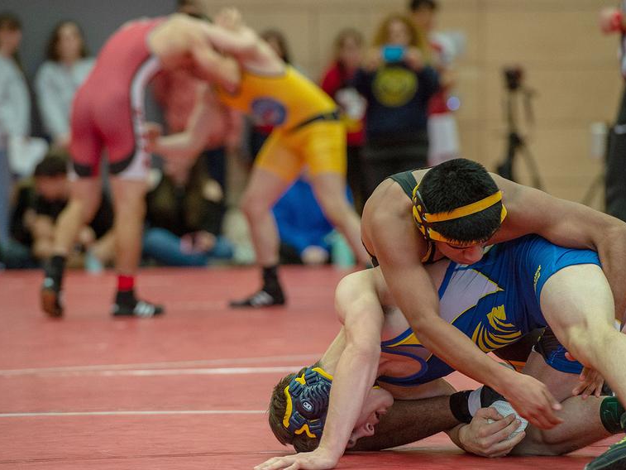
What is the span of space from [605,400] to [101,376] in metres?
3.14

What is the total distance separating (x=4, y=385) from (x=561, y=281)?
2.99m

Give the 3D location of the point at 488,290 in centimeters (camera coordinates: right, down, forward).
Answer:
(43, 14, 565)

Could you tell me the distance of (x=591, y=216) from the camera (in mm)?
5495

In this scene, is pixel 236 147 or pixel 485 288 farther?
pixel 236 147

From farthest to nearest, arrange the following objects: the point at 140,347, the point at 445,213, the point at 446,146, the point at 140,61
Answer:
the point at 446,146 → the point at 140,61 → the point at 140,347 → the point at 445,213

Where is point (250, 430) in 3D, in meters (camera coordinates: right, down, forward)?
(-0.16, 0.51, 6.10)

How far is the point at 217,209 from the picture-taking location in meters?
19.3

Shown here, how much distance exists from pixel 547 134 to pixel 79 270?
21.5 feet

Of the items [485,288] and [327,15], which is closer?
[485,288]

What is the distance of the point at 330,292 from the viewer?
14296mm

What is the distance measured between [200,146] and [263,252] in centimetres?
74

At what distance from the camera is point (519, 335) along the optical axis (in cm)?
574

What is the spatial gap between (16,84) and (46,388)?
40.8ft

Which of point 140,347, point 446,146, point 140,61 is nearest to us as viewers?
point 140,347

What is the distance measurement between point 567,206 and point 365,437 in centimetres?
74

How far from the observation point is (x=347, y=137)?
19.7 meters

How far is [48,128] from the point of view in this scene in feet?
66.9

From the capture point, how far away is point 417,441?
5.77 m

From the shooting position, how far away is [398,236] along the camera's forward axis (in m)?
5.35

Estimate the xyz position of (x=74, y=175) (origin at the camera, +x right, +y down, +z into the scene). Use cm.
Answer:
(-122, -31, 1191)

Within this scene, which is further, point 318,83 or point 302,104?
point 318,83

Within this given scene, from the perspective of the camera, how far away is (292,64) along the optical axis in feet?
68.8
